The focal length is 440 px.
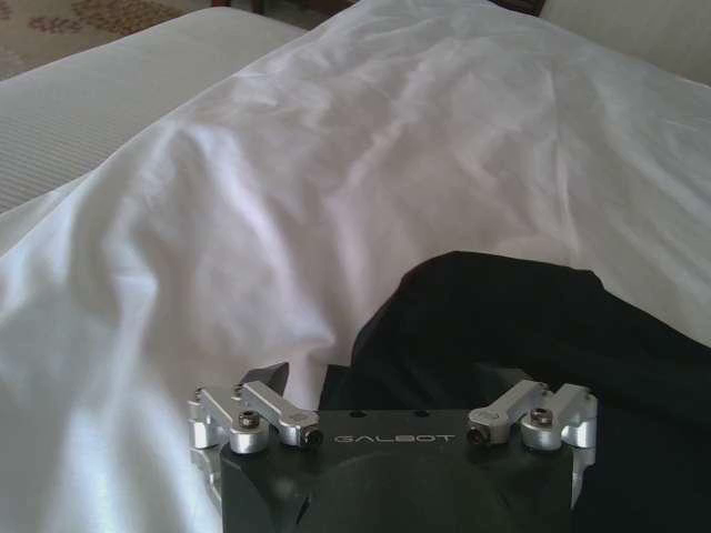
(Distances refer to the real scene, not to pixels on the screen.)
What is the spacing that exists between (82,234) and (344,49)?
52.6 centimetres

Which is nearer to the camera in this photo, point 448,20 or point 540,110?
point 540,110

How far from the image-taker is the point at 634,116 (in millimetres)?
703

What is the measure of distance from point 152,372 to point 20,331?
0.063 m

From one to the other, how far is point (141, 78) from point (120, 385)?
30.55 inches

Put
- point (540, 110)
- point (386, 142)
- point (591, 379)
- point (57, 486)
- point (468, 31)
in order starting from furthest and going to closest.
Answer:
point (468, 31), point (540, 110), point (386, 142), point (591, 379), point (57, 486)

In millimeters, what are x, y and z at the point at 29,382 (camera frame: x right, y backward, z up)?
(-151, -199, -52)

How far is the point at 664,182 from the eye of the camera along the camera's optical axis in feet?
1.784

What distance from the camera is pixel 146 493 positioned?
184 mm

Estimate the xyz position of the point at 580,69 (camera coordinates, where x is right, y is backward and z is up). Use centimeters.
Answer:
(43.1, -84.2, 38.9)

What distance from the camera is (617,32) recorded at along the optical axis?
262.4cm

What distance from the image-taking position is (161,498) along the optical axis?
0.603 ft

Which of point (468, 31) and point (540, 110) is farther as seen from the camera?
point (468, 31)

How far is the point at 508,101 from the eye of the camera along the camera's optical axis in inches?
23.77

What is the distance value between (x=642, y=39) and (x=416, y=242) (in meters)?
3.128

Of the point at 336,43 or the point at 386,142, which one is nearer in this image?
the point at 386,142

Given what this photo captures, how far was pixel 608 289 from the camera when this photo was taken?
349 millimetres

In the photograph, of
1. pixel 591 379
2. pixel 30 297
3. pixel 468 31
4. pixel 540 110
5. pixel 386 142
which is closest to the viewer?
pixel 30 297

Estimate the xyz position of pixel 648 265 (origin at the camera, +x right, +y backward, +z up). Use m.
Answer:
(0.265, -0.397, 0.004)

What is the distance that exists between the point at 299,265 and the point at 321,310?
1.49 inches

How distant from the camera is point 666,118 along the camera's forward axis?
2.386ft

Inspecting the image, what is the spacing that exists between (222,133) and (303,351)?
0.741 ft

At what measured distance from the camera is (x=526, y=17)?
3.512 feet
